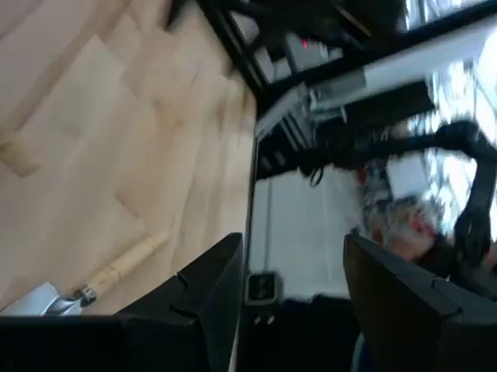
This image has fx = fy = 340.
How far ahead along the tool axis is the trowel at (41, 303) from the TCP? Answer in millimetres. Approximately 95 mm.
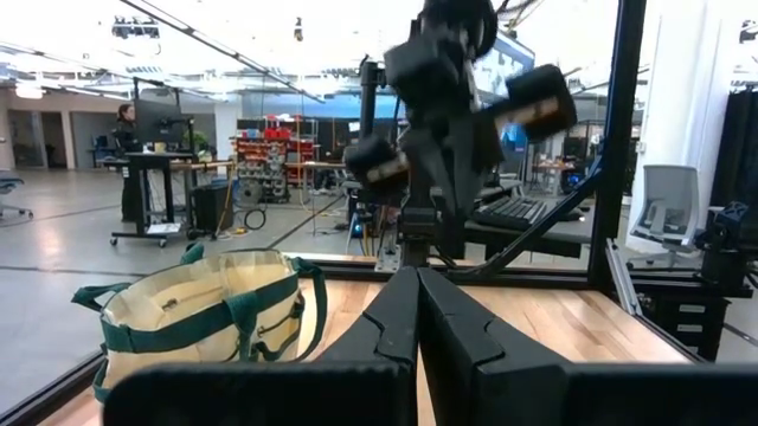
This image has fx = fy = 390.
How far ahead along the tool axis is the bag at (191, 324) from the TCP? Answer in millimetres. Approximately 128 mm.
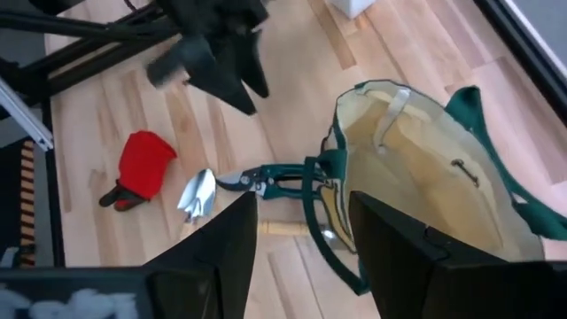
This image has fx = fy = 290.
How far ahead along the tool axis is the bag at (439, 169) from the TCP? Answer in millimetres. Approximately 174 mm.
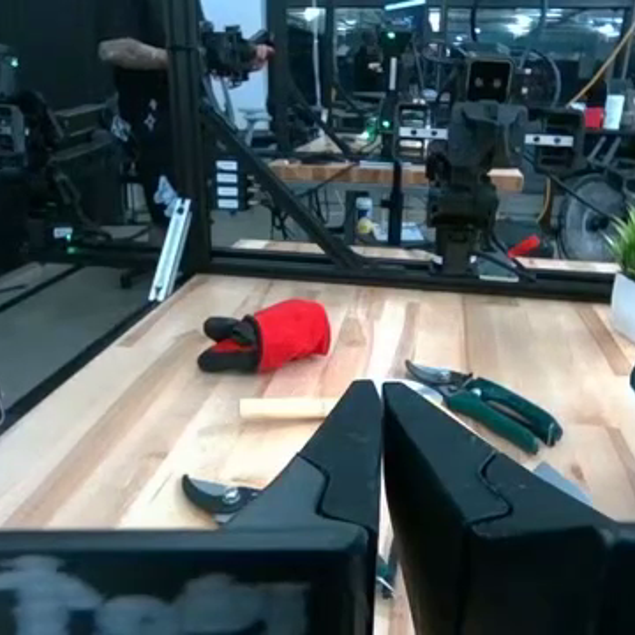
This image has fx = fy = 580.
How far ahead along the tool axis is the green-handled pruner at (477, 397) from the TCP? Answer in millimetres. Approximately 332 mm.
